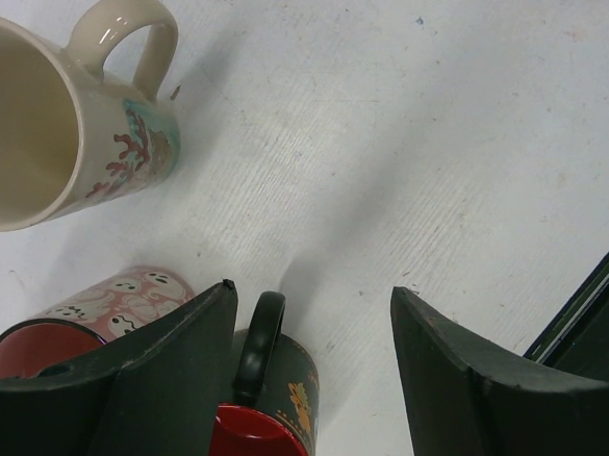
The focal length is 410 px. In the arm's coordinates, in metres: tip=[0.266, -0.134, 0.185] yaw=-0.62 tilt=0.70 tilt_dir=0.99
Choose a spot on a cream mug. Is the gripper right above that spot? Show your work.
Cream mug: at (82, 137)
Spot straight below the gripper: (329, 228)
Error right in the picture ≈ -0.103 m
Error up in the picture ≈ 0.058 m
Picture right, in the arm's axes = (cos(yaw), sin(yaw)) = (cos(-0.62), sin(-0.62)) = (0.814, -0.581)
Picture up, in the arm's axes = (-sin(yaw), cos(yaw)) = (0.581, 0.814)
Move = error right × picture right + error up × picture up = -0.103 × (0.814, -0.581) + 0.058 × (0.581, 0.814) = (-0.050, 0.107) m
Target = tip + move = (0.266, -0.134) + (-0.050, 0.107) = (0.216, -0.027) m
Distance to move = √((-0.050)² + 0.107²) = 0.118 m
Lined up (within 0.02 m)? 0.118 ≥ 0.02, so no
